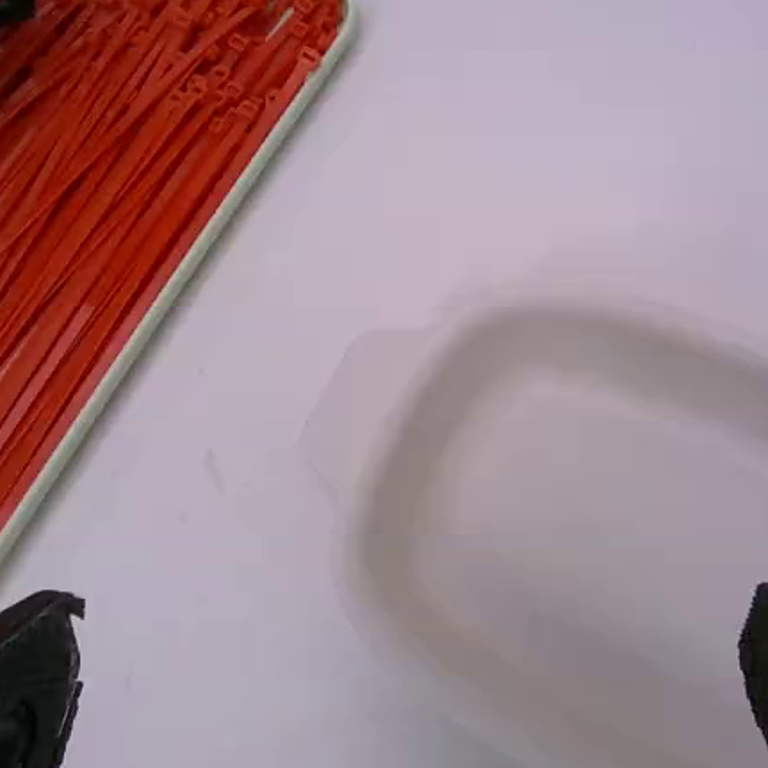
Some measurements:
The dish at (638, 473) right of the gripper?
yep
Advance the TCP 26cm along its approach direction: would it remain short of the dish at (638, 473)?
nope
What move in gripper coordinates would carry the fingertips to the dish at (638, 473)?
8.2cm right, 7.2cm down, 14.4cm forward
